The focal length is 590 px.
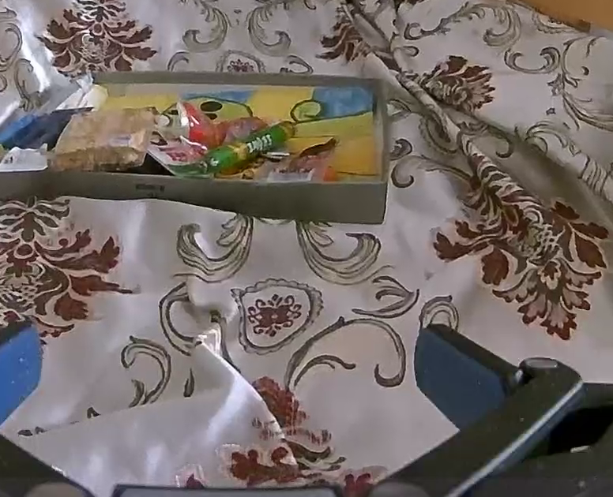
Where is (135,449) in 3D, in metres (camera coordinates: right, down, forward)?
(-0.073, 0.090, 0.241)

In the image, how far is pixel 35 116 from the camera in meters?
0.545

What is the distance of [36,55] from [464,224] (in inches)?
21.97

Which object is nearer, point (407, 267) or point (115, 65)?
point (407, 267)

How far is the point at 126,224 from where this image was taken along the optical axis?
42.6 centimetres

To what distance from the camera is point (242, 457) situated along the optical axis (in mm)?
248

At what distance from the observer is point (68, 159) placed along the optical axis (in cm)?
43.0

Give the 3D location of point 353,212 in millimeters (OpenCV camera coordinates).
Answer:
(35, -27, 441)

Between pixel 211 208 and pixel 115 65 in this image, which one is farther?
pixel 115 65

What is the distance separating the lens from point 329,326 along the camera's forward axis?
1.089 ft

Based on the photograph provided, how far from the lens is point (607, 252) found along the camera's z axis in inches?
15.33

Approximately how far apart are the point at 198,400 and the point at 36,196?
0.266 metres

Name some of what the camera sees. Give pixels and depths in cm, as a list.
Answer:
- grey tray (189, 196): 44.2 cm
- cereal bar (102, 143): 43.4 cm
- green tube (250, 143): 47.0 cm

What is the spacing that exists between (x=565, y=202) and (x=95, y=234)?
1.229 ft

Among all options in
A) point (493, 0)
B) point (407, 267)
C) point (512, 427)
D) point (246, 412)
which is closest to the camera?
point (512, 427)

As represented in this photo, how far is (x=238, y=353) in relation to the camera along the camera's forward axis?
0.326 meters

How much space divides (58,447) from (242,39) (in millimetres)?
650

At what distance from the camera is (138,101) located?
64.6 cm
